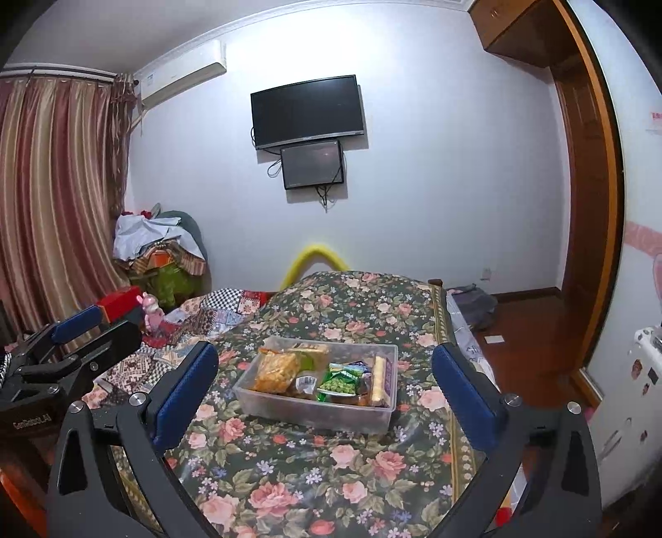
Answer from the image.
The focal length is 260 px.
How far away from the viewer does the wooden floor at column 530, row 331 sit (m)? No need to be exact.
about 1.3 meters
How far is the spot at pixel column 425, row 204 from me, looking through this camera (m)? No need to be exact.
about 1.6 meters
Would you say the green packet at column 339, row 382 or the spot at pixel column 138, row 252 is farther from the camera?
the spot at pixel column 138, row 252
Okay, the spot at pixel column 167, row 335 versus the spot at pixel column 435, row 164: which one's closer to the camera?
the spot at pixel column 167, row 335
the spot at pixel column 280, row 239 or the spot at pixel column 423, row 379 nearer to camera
the spot at pixel column 423, row 379
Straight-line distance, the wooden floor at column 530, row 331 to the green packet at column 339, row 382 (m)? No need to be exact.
about 1.7 meters
